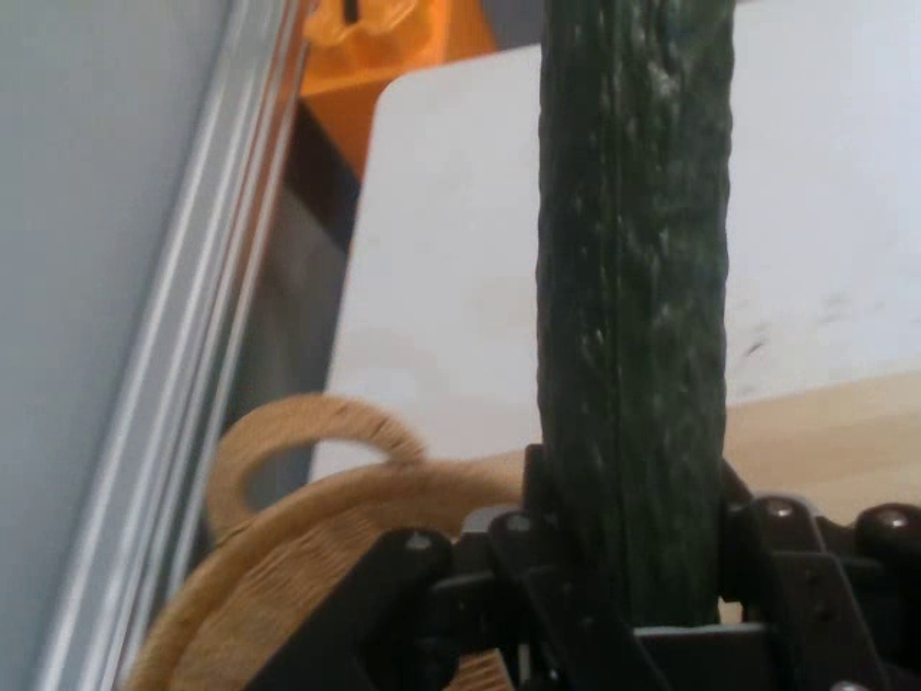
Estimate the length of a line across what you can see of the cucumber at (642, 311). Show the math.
Actual size ~ 2.9 cm
Endpoints: (538, 309), (722, 314)
Size in the image = sqrt((722 - 538)**2 + (314 - 309)**2) = 184 px
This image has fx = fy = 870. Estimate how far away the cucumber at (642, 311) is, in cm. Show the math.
Depth = focal length * actual size / size in the image = 870 * 2.9 / 184 = 13.7 cm
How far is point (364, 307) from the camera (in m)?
0.574
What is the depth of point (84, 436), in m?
0.630
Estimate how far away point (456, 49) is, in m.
0.833
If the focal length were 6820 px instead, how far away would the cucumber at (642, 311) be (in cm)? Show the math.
Depth = focal length * actual size / size in the image = 6820 * 2.9 / 184 = 107.5 cm
